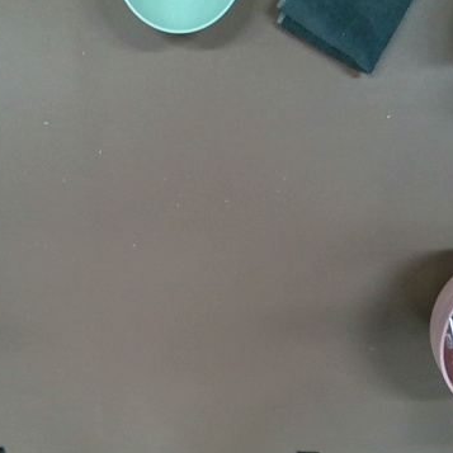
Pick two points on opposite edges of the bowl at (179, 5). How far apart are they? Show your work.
Physical size ≈ 9.7 cm
Edge pixels: (128, 5), (230, 5)
Size in pixels = 230 − 128 = 102 px
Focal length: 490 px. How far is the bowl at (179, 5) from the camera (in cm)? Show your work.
Distance from the camera = focal length × physical size / size in pixels = 490 × 9.7 / 102 = 46.6 cm
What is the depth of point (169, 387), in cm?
63.7
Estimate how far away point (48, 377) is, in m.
0.634
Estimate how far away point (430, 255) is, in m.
0.577
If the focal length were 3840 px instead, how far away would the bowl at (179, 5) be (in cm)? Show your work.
Distance from the camera = focal length × physical size / size in pixels = 3840 × 9.7 / 102 = 365.2 cm
